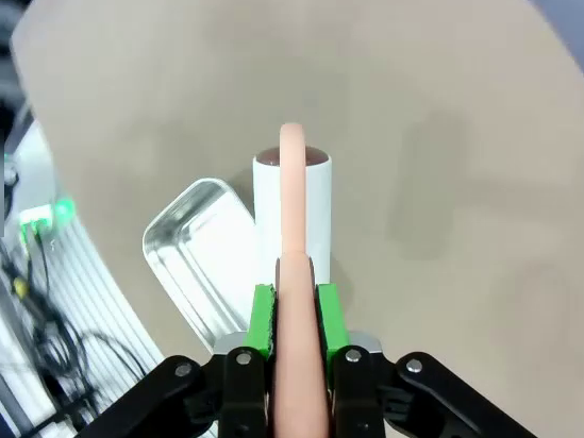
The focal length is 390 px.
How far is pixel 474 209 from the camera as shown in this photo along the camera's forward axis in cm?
34.3

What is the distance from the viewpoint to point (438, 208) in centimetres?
35.4

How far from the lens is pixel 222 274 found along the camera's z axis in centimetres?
43.4

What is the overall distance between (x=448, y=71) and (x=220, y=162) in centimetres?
25.5

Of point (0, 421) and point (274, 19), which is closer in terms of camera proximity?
point (274, 19)

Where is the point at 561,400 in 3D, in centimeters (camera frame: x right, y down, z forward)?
(30.5, 20.8, 33.0)

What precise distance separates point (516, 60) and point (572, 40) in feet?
3.122

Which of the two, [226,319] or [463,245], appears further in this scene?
[226,319]

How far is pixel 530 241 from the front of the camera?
32.9cm

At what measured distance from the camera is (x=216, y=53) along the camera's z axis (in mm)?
402

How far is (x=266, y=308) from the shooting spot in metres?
0.134

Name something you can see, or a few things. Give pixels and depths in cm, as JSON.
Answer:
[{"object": "brown table", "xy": [462, 91], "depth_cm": 33.0}, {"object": "small steel pan", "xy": [189, 247], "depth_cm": 44.0}, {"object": "lint roller", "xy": [294, 209], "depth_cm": 17.0}]

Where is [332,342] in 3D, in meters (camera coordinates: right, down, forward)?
(0.013, 0.039, 0.118)

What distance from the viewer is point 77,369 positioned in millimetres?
734

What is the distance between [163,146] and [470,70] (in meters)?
0.347

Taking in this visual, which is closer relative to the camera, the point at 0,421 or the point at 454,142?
the point at 454,142

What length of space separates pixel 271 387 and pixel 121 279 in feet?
1.435

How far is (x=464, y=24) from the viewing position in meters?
0.318
